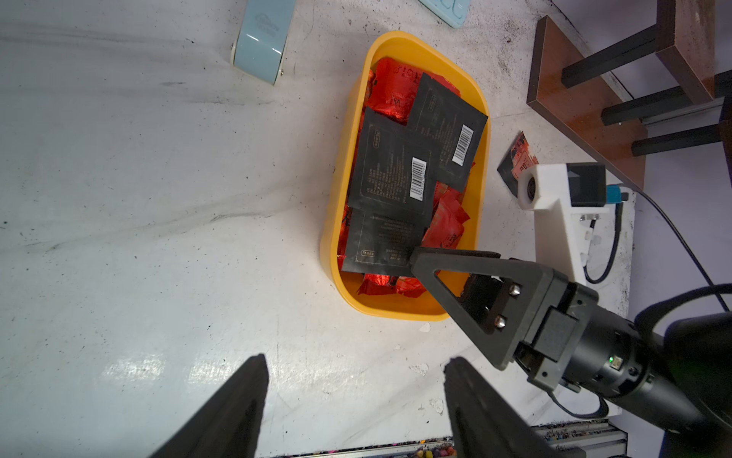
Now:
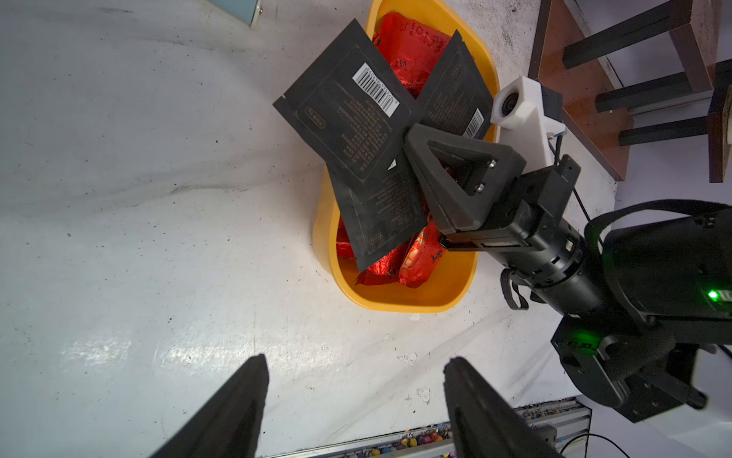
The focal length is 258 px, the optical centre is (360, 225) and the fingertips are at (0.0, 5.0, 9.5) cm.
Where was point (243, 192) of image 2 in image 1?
[267, 218]
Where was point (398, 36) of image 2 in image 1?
[392, 78]
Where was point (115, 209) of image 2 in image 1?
[169, 236]
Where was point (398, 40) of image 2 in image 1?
[392, 81]
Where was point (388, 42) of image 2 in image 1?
[383, 83]
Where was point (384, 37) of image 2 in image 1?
[380, 79]
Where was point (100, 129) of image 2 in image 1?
[159, 173]
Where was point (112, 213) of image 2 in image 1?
[167, 239]
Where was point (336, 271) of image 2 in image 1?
[338, 282]
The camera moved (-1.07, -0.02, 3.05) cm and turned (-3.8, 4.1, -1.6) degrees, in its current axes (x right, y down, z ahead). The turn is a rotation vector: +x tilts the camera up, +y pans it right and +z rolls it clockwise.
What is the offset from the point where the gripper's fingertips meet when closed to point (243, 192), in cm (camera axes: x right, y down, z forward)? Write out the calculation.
In image 1: (267, 218)
Lens distortion: small
Corrected for the turn = (267, 218) rotated by (3.8, -4.1, 1.6) degrees = (246, 197)
Shift in y = 197 - 192 = 5 px, too small to triangulate
Depth ~ 20.4 cm
Right of the camera = (x - centre x) * depth / focal length = (243 - 360) * 20.4 / 258 = -9.3 cm
Down from the camera = (y - centre y) * depth / focal length = (192 - 225) * 20.4 / 258 = -2.6 cm
From the fingertips = (right, down, depth) - fingertips = (-9.3, -2.6, 20.4) - (0.0, 5.0, 9.5) = (-9.3, -7.6, 10.9) cm
Would the fingertips close on that exact spot? no
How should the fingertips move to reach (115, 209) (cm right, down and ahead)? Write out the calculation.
In image 1: (169, 236)
Lens distortion: small
Corrected for the turn = (169, 236) rotated by (3.8, -4.1, 1.6) degrees = (139, 213)
Shift in x = 139 - 115 = 24 px
Pixels from centre = 139 - 360 = -221 px
Depth = (focal length * move right - pixels from centre * move ahead) / shift = (258 * (-1.07) - (-221) * 3.05) / 24 = (-276.06 - (-674.05)) / 24 = 397.99 / 24 = 16.6 cm
Right of the camera = (x - centre x) * depth / focal length = (115 - 360) * 16.6 / 258 = -15.8 cm
Down from the camera = (y - centre y) * depth / focal length = (209 - 225) * 16.6 / 258 = -1.0 cm
From the fingertips = (right, down, depth) - fingertips = (-15.8, -1.0, 16.6) - (0.0, 5.0, 9.5) = (-15.8, -6.0, 7.1) cm
Would the fingertips close on that exact spot? no
